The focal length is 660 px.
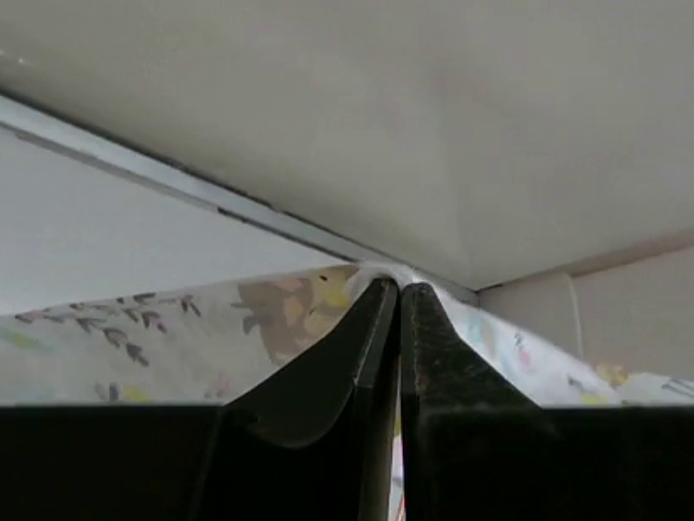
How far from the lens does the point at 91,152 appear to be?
54.5cm

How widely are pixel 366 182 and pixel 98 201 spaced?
0.852ft

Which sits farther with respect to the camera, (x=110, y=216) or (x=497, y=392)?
(x=110, y=216)

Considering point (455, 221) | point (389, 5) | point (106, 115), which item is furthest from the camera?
point (455, 221)

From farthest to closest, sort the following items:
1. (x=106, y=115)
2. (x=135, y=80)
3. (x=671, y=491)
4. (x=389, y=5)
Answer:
(x=106, y=115)
(x=135, y=80)
(x=389, y=5)
(x=671, y=491)

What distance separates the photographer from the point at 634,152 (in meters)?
0.635

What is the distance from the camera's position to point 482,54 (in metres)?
0.478

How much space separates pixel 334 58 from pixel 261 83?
0.215 ft

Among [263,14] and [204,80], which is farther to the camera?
[204,80]

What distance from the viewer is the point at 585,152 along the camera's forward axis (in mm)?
633

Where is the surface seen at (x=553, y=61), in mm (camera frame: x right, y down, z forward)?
(158, -153, 485)

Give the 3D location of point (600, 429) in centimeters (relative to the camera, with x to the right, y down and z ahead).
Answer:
(1.3, 0.9, 3.2)

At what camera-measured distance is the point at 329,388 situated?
8.6 centimetres

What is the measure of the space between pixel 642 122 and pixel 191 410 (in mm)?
623

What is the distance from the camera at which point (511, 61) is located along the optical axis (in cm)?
48.8

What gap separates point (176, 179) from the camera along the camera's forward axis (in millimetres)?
612

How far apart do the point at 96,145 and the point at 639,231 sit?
671mm

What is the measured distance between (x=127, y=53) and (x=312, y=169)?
8.72 inches

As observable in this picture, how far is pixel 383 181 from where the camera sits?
2.244ft

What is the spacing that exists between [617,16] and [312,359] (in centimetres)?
43.1

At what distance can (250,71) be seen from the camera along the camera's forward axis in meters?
0.500

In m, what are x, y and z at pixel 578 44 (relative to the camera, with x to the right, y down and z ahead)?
(0.172, -0.161, 0.466)

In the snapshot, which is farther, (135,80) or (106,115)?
(106,115)
